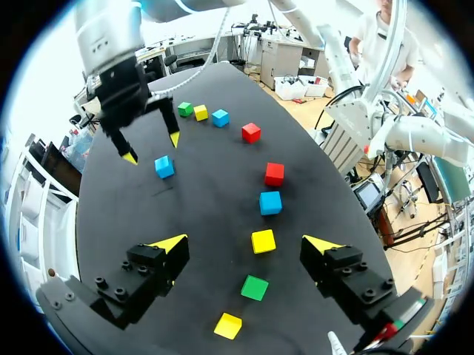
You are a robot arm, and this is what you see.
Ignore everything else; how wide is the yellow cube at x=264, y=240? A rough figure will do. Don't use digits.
Three centimetres.
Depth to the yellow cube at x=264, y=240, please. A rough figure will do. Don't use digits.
Twenty-one centimetres.
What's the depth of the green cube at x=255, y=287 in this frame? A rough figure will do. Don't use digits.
Eighteen centimetres.
